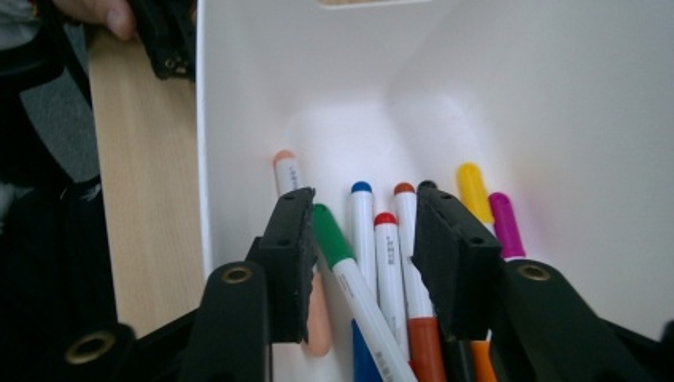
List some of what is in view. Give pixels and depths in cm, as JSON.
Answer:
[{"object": "orange-capped marker", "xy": [406, 196], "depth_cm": 23.1}, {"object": "peach-capped marker", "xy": [286, 167], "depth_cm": 24.2}, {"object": "yellow marker", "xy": [472, 190], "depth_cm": 23.4}, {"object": "magenta marker", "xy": [504, 222], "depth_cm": 22.5}, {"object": "green-capped marker", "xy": [331, 234], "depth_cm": 21.3}, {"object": "blue-capped marker", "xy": [361, 194], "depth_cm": 23.2}]

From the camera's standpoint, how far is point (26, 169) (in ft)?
1.192

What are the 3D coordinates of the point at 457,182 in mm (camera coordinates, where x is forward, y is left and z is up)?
(254, -89, 6)

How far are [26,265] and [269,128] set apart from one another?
0.784 feet

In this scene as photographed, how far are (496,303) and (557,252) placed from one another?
0.581 ft

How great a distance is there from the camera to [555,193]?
21.0cm

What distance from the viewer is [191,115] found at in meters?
0.274

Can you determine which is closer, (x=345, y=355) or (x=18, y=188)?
(x=345, y=355)

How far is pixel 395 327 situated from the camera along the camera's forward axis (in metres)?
0.195

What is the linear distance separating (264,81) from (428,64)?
0.393ft

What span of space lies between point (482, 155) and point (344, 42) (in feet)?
0.430

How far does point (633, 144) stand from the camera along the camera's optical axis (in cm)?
15.9

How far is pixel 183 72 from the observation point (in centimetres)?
23.2

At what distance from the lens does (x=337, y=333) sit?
0.203 meters

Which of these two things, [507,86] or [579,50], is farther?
[507,86]

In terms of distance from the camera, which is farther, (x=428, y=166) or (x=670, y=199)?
(x=428, y=166)

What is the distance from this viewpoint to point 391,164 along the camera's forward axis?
0.259 meters

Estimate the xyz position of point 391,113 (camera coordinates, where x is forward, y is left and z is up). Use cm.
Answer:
(27.4, -4.4, 6.1)
